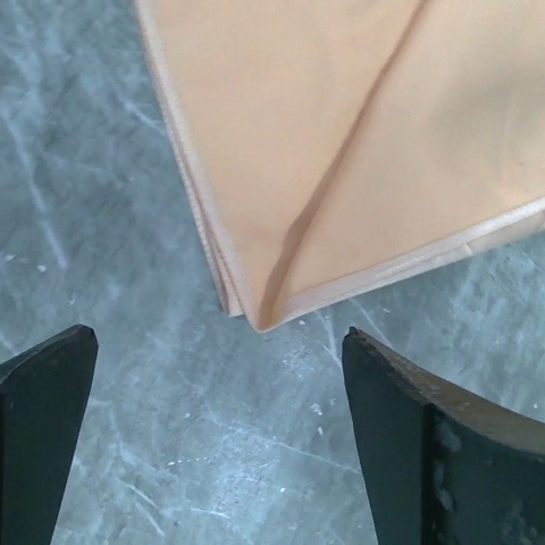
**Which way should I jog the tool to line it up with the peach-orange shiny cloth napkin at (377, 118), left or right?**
Right.

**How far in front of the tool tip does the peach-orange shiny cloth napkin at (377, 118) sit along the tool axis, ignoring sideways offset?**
15.8 cm.

